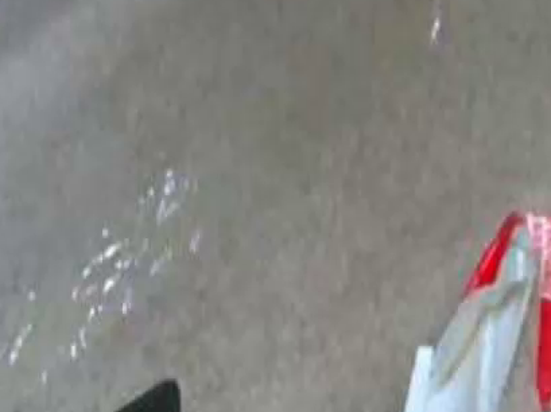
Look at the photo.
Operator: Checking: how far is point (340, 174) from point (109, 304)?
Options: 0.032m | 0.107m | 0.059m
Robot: 0.107m
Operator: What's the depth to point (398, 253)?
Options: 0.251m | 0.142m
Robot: 0.251m
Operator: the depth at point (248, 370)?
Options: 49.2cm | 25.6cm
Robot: 25.6cm
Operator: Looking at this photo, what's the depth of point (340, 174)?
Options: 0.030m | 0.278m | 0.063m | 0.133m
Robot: 0.278m
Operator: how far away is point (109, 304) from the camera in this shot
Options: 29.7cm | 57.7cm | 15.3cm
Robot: 29.7cm
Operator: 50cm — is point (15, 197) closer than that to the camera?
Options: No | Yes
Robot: Yes
